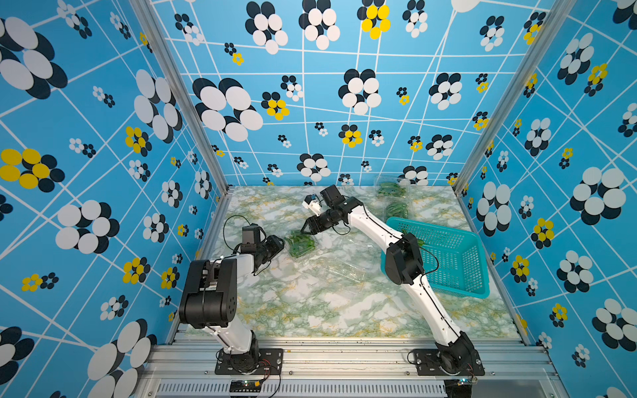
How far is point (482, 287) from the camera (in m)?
0.81
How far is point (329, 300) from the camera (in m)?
0.88
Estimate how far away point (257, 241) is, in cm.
80.1
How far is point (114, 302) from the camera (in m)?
0.64
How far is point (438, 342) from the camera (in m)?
0.68
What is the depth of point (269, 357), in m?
0.76
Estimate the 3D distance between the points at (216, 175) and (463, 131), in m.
1.14
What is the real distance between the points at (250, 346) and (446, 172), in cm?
110.3
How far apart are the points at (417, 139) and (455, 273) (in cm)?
57.4
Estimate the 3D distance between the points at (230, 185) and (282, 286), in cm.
63.5
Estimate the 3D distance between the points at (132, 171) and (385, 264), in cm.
76.0
